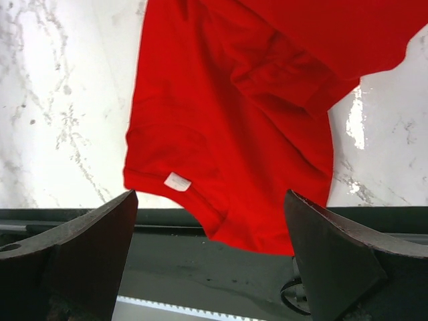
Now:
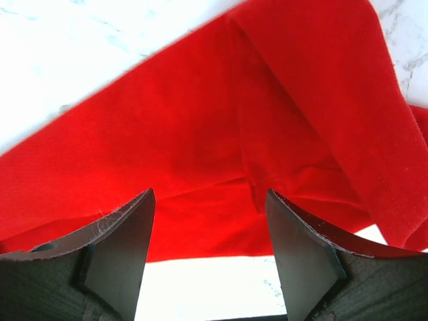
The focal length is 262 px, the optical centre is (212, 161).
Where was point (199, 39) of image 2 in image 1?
out of view
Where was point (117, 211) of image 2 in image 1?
on the gripper
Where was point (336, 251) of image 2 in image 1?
on the gripper
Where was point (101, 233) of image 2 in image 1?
on the gripper
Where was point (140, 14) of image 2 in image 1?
out of view
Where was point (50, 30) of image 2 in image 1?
out of view
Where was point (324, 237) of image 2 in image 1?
on the gripper
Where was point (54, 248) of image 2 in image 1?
on the gripper
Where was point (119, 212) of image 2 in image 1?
on the gripper
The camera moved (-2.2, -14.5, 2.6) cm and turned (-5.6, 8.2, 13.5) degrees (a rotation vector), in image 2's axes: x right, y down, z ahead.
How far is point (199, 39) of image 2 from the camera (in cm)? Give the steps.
Same point in image 1: out of view, so can't triangulate
Estimated depth ≈ 15.4 cm
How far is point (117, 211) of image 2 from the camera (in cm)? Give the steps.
Same point in image 1: it moves with the camera, so can't triangulate
Estimated depth ≈ 11.1 cm
